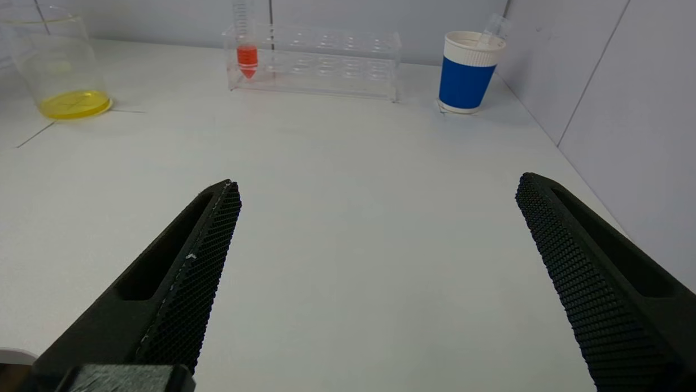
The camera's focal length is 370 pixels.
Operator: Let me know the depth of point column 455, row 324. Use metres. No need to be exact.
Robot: I'd estimate 0.24 metres.
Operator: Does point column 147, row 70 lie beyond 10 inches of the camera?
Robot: yes
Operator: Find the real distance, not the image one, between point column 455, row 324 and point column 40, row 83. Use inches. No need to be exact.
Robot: Around 19 inches, point to point.
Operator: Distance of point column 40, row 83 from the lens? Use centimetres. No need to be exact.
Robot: Estimated at 40 centimetres.
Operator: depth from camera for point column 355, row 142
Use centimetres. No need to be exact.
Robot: Roughly 43 centimetres from the viewpoint.
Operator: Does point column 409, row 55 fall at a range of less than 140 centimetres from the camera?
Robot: yes
